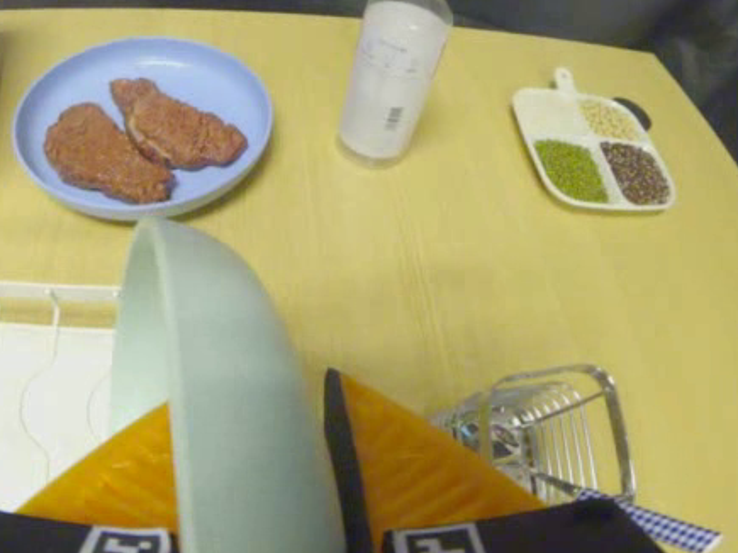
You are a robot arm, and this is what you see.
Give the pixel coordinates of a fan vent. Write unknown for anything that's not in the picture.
unknown
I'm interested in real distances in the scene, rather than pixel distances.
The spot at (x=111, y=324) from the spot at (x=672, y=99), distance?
roughly 660 millimeters
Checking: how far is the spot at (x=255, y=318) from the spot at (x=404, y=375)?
roughly 247 millimeters
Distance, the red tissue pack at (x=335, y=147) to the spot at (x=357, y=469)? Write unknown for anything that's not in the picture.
unknown
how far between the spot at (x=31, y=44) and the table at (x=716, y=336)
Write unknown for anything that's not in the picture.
roughly 716 millimeters
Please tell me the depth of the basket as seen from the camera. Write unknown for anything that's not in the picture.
roughly 347 millimeters
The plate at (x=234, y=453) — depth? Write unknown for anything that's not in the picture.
roughly 86 millimeters
